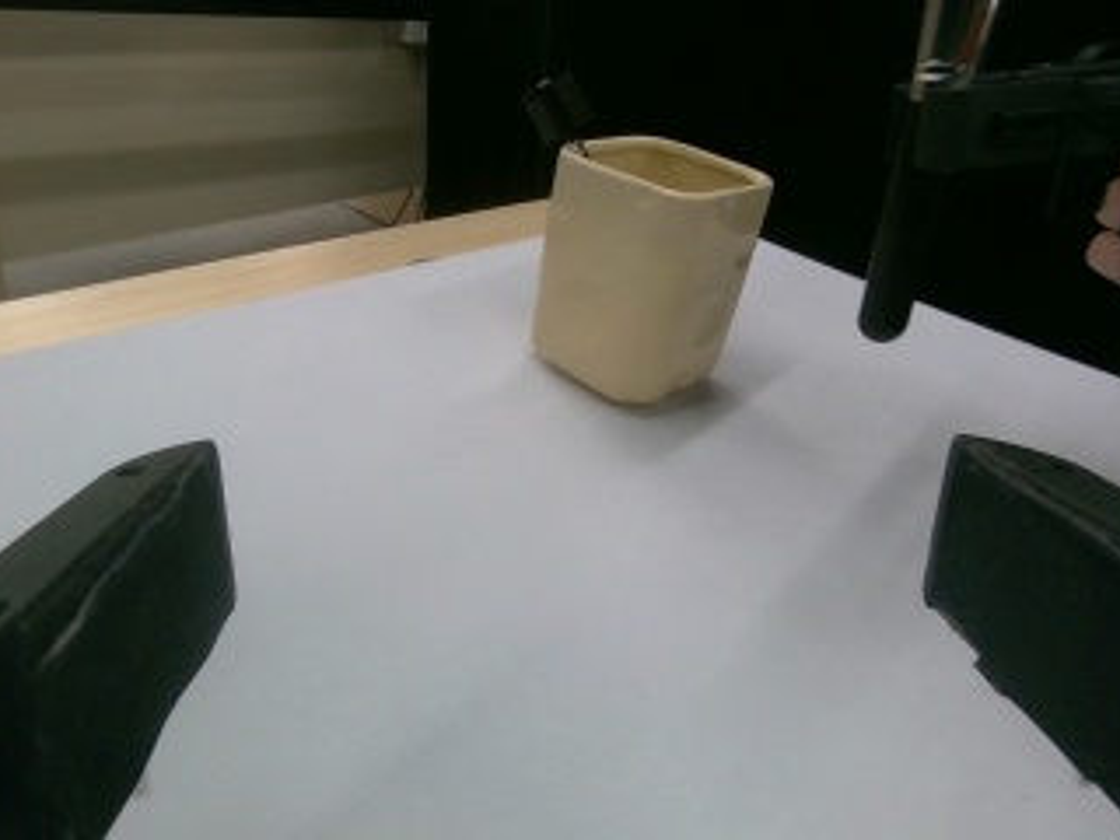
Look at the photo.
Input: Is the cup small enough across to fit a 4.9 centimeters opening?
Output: No
